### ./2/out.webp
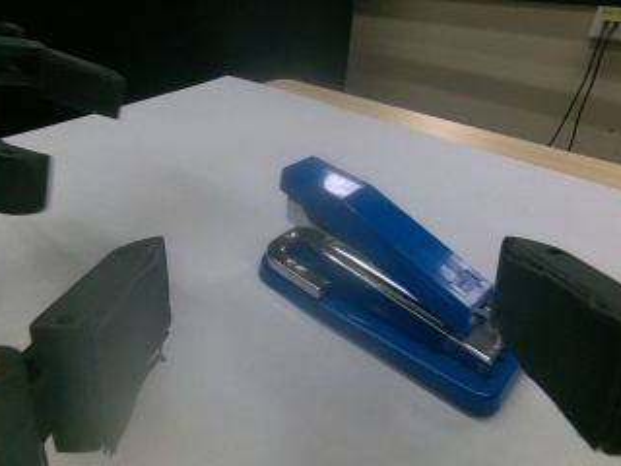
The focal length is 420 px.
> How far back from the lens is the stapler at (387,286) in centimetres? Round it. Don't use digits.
Nineteen centimetres
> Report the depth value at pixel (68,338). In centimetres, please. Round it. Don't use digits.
Six centimetres
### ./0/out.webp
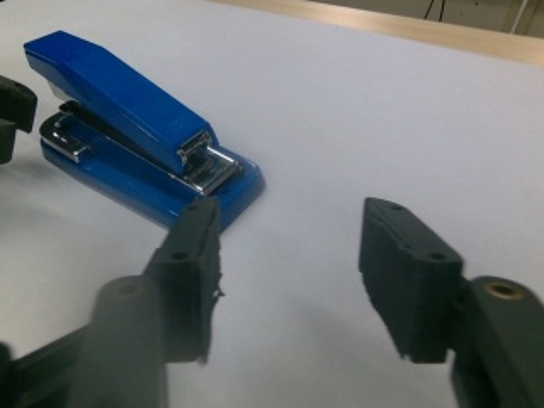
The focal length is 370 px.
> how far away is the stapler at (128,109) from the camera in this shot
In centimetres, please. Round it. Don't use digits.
Sixteen centimetres
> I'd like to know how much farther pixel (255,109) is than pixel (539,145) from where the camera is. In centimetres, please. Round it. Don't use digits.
Four centimetres
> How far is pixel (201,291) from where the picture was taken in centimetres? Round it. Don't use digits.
Seven centimetres
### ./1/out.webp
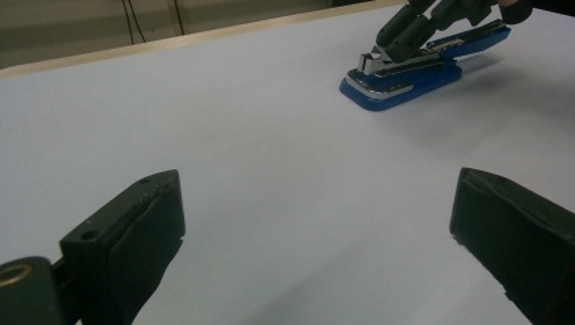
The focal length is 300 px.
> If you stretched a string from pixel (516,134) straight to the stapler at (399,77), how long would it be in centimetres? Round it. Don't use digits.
Eleven centimetres
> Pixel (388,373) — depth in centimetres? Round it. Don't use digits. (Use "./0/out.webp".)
Twelve centimetres
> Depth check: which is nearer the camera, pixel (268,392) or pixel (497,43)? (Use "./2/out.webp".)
Pixel (268,392)
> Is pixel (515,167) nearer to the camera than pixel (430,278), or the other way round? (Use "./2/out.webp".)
Pixel (430,278)
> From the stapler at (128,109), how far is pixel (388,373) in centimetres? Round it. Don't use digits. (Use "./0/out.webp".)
Fourteen centimetres
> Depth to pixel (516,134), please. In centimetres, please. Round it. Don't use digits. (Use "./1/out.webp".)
Twenty-five centimetres
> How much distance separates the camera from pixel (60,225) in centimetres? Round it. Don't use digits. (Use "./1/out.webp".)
Eighteen centimetres
